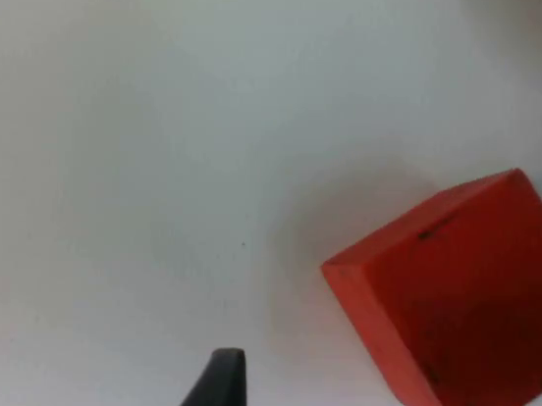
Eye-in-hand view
- the red cube at pixel (457,307) distance to camera (mm): 146
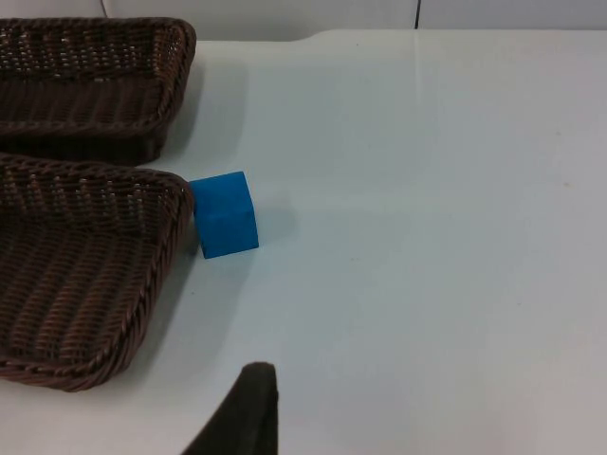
- the point at (508,252) distance to camera (mm): 493
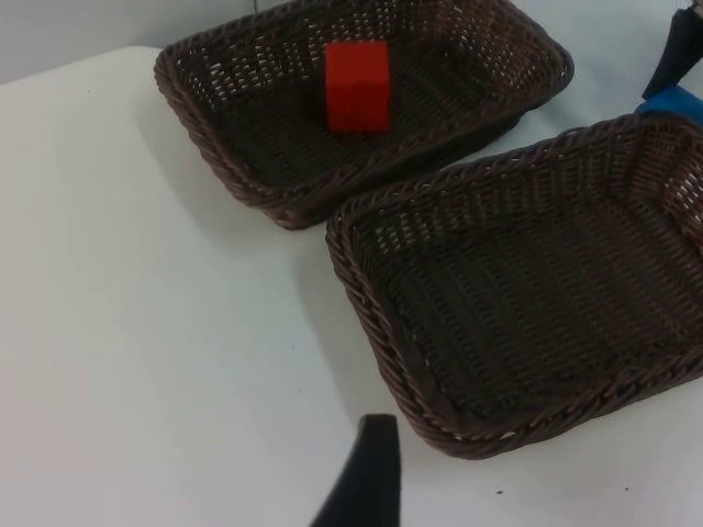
- the red cube at pixel (357,83) distance to camera (mm): 510
